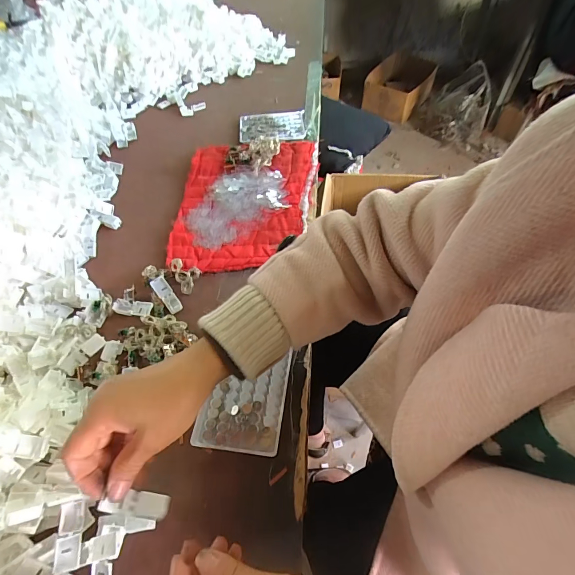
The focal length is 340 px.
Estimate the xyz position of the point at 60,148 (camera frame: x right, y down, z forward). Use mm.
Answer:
(-402, -246, 628)

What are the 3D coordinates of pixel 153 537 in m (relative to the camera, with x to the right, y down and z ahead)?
(-0.126, 0.236, 0.314)

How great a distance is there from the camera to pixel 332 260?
31.3 centimetres

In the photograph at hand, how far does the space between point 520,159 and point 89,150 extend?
0.704 metres

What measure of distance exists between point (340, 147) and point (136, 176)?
1.959 ft

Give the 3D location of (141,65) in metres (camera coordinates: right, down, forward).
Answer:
(-0.338, -0.513, 0.826)

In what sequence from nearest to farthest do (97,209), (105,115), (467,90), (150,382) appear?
(150,382)
(97,209)
(105,115)
(467,90)

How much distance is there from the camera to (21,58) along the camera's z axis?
0.741 meters

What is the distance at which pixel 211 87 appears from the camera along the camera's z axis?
83.8 centimetres

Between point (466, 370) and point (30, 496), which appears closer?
point (466, 370)

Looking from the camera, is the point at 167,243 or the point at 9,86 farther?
the point at 9,86

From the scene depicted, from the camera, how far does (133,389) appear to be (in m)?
0.258

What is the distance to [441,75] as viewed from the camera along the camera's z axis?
6.769 feet

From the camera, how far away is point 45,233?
20.33 inches

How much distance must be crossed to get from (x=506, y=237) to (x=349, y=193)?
2.894ft

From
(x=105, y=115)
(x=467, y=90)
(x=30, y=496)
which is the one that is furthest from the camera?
(x=467, y=90)

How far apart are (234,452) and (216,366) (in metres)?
0.131

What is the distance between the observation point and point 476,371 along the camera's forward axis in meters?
0.192

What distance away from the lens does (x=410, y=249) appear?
28.6 centimetres

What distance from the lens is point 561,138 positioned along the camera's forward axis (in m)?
0.184

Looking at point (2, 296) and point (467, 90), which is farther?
point (467, 90)

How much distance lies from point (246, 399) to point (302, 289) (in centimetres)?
15.9

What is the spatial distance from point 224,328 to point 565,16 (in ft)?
5.846
